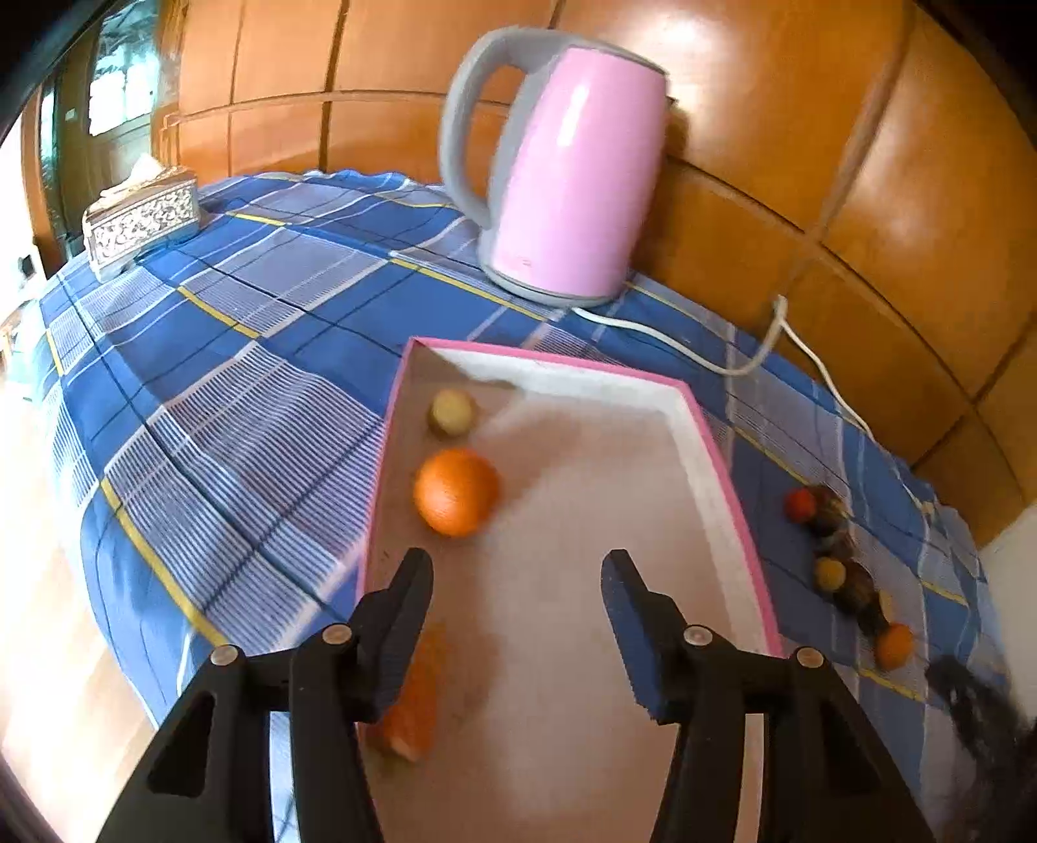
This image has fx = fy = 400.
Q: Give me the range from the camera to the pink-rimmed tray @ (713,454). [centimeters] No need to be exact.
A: 22
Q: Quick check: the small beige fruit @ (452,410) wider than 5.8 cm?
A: nope
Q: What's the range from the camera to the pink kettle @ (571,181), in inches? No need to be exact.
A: 10
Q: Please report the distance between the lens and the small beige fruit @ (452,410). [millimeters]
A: 206
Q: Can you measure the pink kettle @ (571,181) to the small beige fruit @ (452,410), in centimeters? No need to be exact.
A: 21
